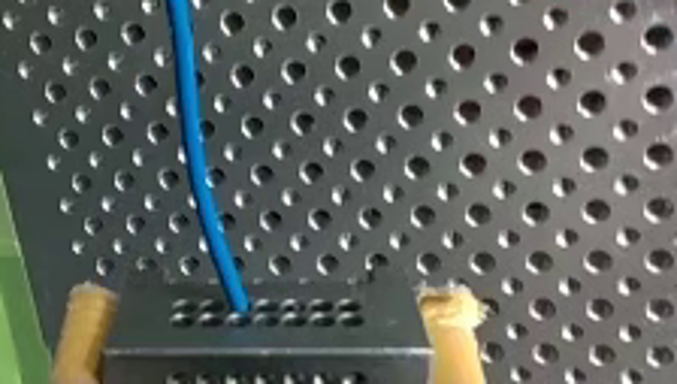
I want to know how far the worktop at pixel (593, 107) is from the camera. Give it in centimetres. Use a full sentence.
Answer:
As far as I can tell, the worktop at pixel (593, 107) is 31.8cm from the camera.
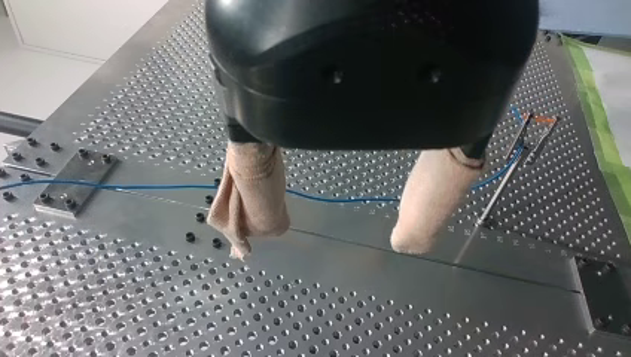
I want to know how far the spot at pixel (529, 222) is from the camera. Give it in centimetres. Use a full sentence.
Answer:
As far as I can tell, the spot at pixel (529, 222) is 58.7cm from the camera.
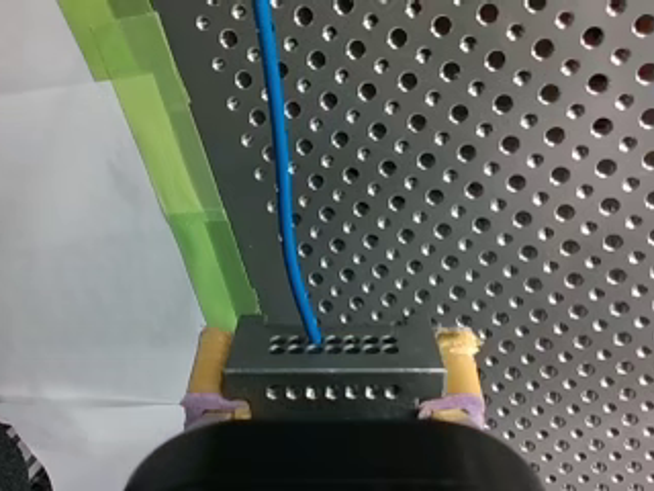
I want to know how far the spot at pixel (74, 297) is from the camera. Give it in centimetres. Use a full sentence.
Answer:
As far as I can tell, the spot at pixel (74, 297) is 43.8cm from the camera.
